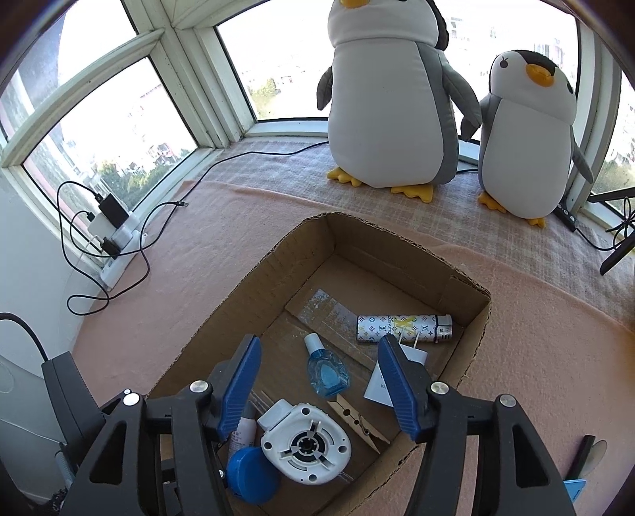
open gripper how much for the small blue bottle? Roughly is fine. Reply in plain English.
The width of the small blue bottle is 3cm.
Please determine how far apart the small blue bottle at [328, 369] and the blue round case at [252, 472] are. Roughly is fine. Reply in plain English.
The distance from the small blue bottle to the blue round case is 10cm.
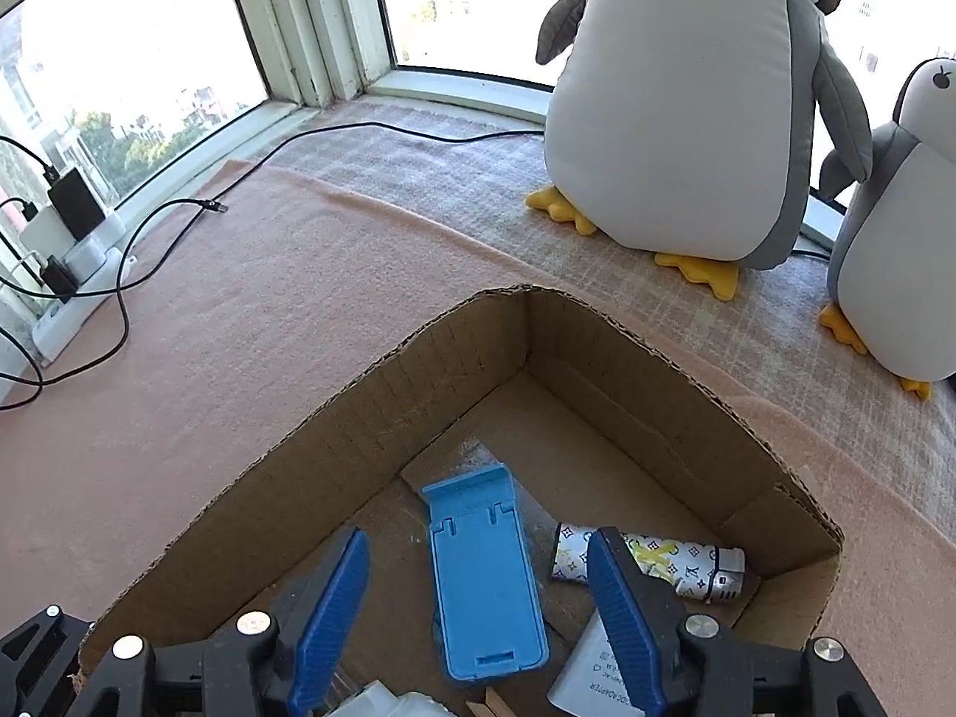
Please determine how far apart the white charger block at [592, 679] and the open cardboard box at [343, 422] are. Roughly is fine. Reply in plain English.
The distance from the white charger block to the open cardboard box is 13cm.
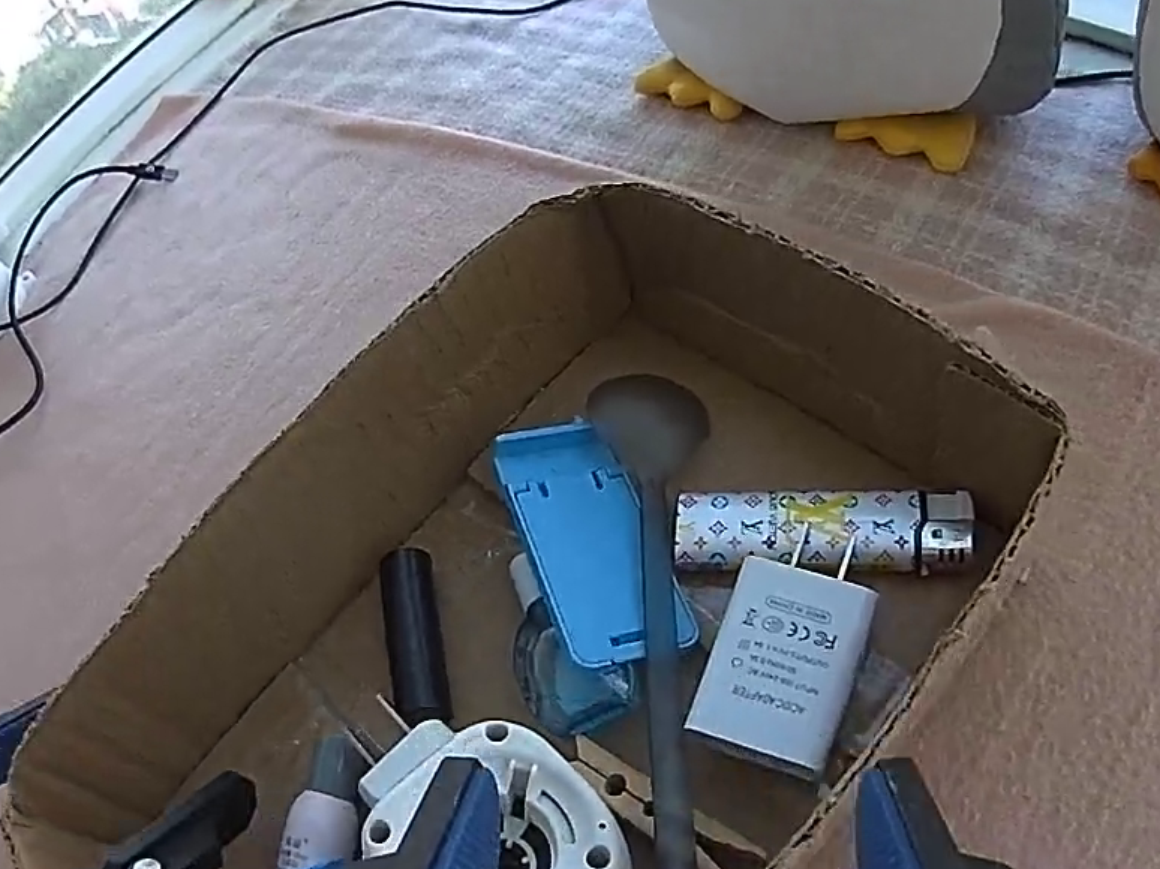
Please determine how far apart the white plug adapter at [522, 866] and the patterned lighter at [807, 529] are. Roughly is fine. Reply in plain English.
The distance from the white plug adapter to the patterned lighter is 11cm.
